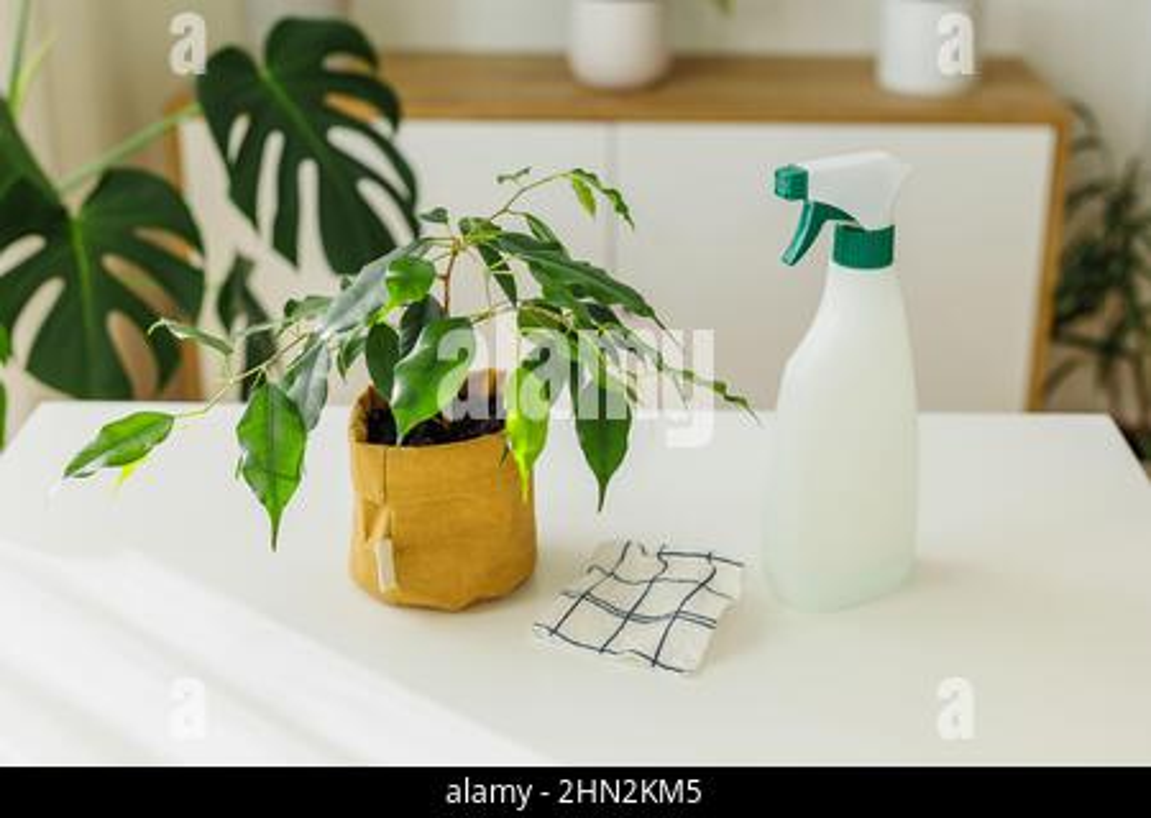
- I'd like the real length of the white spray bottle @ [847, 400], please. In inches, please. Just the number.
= 10.8
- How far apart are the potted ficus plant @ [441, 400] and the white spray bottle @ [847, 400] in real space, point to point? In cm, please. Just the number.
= 26.3
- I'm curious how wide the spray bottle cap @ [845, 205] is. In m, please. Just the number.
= 0.074
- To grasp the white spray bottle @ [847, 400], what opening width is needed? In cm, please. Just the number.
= 8.0
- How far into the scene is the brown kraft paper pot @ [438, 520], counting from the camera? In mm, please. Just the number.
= 1574
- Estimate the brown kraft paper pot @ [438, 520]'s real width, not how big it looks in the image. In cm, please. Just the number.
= 12.4
